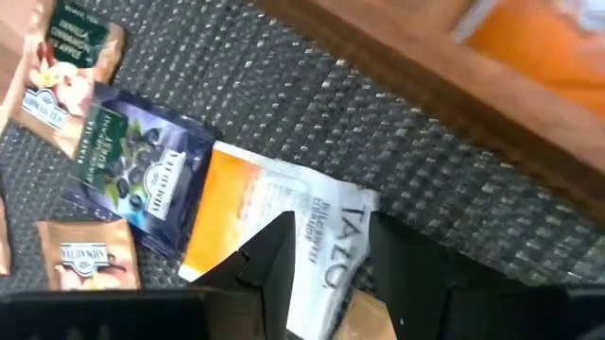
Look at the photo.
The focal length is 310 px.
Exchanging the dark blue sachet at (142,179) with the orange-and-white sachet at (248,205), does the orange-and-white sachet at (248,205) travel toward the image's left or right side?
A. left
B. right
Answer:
A.
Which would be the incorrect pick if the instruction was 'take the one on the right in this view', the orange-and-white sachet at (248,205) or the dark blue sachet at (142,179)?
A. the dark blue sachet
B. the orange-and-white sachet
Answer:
A.
